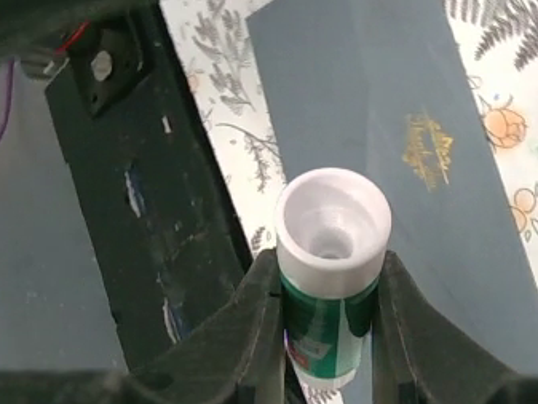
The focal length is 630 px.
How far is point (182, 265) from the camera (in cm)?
37.6
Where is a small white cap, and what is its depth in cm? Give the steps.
Location: (334, 219)
Edges: (333, 168), (333, 297)
Size in pixels = 297 - 168 = 129 px
Real size ≈ 2.2 cm
Distance from the camera = focal length * real size / size in pixels = 630 * 2.2 / 129 = 10.7 cm
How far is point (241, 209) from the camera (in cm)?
34.8
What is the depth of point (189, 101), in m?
0.386
